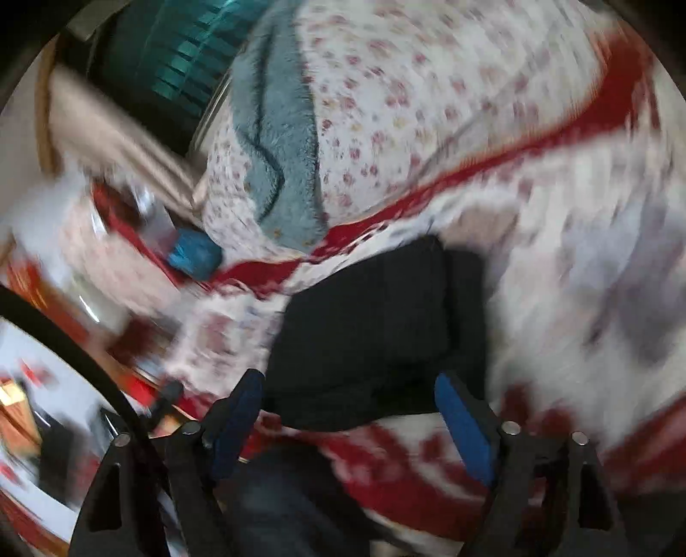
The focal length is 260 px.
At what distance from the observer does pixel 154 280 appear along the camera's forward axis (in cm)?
136.3

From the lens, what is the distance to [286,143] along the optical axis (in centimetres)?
55.8

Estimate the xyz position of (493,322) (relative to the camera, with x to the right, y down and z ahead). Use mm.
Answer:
(105, 14, 166)

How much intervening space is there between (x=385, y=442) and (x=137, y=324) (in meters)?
1.779

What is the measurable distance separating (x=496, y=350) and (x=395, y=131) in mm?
446

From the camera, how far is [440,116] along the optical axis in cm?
35.5

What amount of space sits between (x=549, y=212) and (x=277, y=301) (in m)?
0.546

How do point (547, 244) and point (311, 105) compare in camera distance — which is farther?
point (311, 105)

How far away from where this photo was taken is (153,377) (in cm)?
130.0

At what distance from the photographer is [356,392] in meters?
0.174

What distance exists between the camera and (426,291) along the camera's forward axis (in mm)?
170

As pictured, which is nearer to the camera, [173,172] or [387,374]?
[387,374]

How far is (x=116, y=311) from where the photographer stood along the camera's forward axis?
4.362ft

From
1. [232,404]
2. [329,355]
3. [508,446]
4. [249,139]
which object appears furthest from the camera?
[249,139]

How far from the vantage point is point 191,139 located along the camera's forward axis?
1.037 m

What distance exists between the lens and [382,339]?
0.180 meters

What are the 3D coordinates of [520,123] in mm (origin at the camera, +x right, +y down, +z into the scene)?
(287, -295, 284)

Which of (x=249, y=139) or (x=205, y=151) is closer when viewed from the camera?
(x=249, y=139)

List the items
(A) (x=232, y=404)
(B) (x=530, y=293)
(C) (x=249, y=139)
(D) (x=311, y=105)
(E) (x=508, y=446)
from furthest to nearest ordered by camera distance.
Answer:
(C) (x=249, y=139) → (D) (x=311, y=105) → (B) (x=530, y=293) → (A) (x=232, y=404) → (E) (x=508, y=446)

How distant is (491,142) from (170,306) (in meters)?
1.830

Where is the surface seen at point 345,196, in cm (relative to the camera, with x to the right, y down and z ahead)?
(0.2, -23.6, 55.1)

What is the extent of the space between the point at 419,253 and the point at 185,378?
689 mm

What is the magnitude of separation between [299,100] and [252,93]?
0.449 feet
